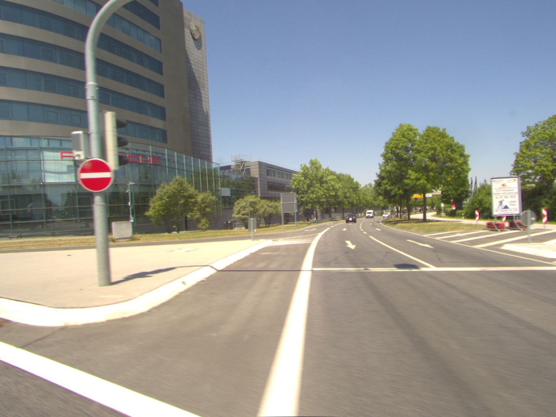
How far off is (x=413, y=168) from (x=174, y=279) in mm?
45179

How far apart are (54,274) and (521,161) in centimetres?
4976

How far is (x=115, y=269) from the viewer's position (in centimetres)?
904

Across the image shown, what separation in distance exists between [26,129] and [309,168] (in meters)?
52.2

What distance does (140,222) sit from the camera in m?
39.0

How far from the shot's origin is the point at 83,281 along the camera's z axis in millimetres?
7280

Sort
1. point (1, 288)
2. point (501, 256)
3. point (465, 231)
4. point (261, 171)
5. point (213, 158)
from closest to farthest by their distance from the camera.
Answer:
point (1, 288) < point (501, 256) < point (465, 231) < point (213, 158) < point (261, 171)

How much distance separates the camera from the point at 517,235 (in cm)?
1972

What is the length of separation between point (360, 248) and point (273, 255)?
450cm

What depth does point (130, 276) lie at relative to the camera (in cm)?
783

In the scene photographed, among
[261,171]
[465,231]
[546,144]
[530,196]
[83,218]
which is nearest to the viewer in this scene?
[465,231]

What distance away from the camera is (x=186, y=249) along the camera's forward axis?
1454 cm

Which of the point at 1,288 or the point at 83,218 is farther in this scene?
the point at 83,218

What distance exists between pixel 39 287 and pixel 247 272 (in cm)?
439

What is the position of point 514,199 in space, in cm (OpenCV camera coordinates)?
(1701, -60, 2365)

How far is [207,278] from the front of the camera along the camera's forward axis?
8.24m

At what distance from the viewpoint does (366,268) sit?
968cm

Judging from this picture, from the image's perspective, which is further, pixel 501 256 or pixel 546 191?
pixel 546 191

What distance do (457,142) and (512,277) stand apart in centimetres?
4148

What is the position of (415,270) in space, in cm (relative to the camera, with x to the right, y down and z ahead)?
(380, 163, 917)

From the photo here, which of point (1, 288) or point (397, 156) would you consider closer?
point (1, 288)

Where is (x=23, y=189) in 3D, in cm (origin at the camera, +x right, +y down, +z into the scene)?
(-2384, -170, 3345)

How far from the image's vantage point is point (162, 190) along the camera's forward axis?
34.7 metres
